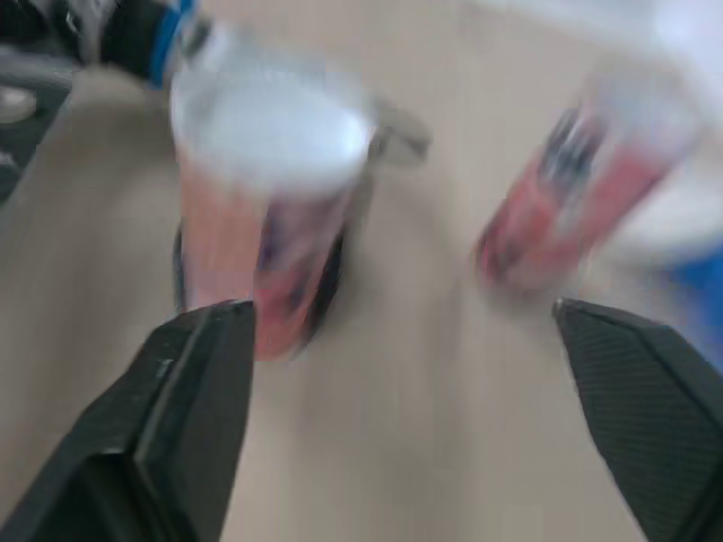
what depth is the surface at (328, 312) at 267 millimeters
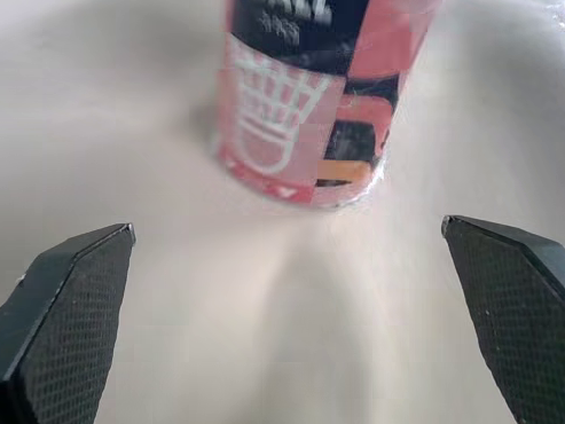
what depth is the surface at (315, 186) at 149 millimeters
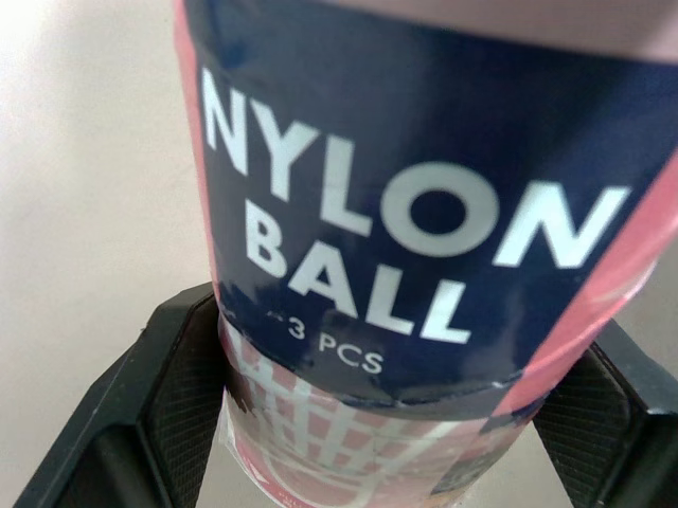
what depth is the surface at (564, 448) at 71 millimeters
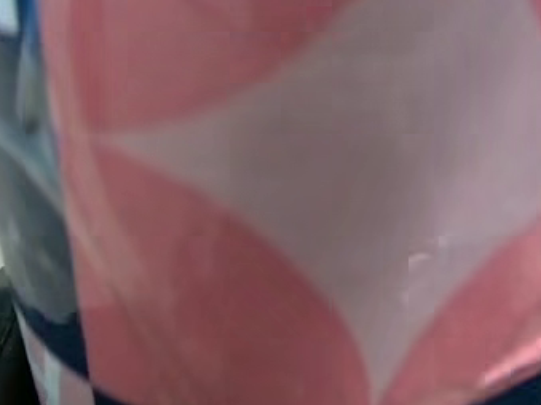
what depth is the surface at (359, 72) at 46 millimeters
